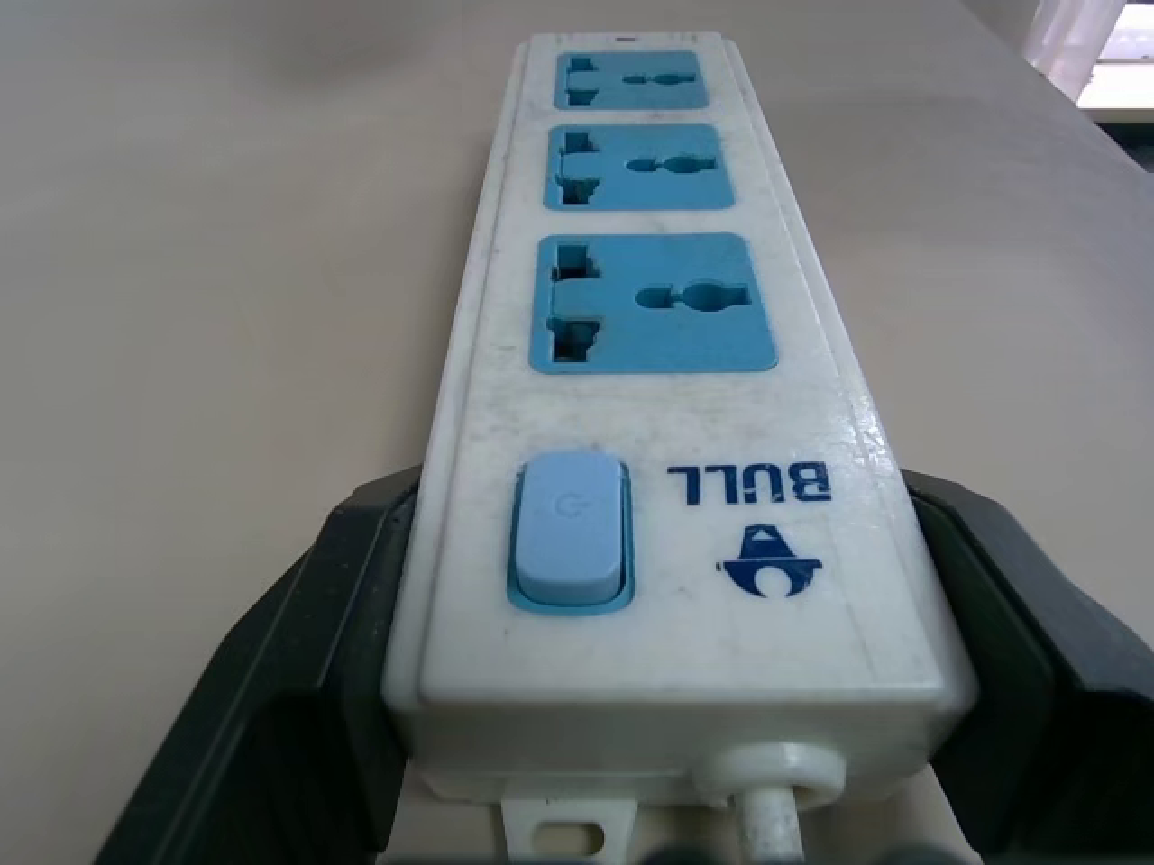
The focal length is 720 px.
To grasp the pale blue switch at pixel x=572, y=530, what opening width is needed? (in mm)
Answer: 11 millimeters
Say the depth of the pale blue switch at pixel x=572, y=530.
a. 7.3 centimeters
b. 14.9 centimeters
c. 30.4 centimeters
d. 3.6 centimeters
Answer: a
